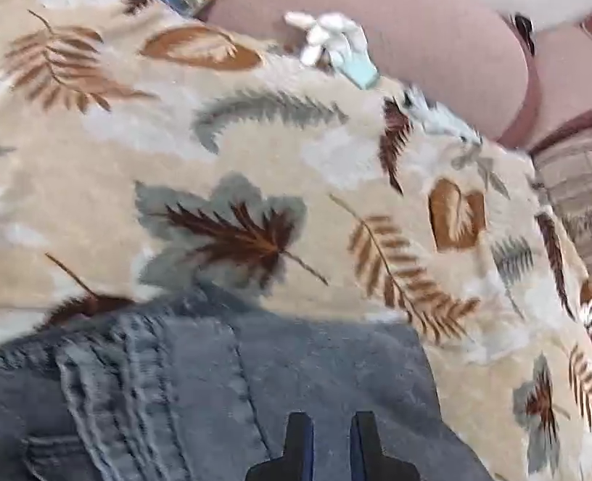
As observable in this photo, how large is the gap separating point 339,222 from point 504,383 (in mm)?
221

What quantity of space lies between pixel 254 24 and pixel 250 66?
0.116 meters

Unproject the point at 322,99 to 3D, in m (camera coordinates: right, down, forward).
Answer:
(0.031, -0.179, 0.543)

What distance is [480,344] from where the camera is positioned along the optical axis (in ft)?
1.350

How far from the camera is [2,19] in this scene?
33.2cm

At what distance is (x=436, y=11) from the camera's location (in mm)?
660

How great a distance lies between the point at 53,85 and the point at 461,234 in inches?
18.75

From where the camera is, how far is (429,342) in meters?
0.372

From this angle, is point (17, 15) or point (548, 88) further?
point (548, 88)

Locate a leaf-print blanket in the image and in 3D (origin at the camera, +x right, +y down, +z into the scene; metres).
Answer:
(51, 159), at (-0.172, -0.063, 0.280)

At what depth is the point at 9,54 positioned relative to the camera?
1.027 ft

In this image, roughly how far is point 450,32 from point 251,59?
381mm

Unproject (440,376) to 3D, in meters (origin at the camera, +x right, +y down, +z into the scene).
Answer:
(0.124, 0.114, 0.355)

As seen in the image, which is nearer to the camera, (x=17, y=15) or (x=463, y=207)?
(x=17, y=15)

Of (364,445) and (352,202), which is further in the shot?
(352,202)

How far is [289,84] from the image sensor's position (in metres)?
0.525

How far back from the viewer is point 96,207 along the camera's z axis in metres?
0.279

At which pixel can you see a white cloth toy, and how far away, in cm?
(332, 33), 59.3 cm

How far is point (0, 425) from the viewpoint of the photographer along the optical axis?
0.140 metres
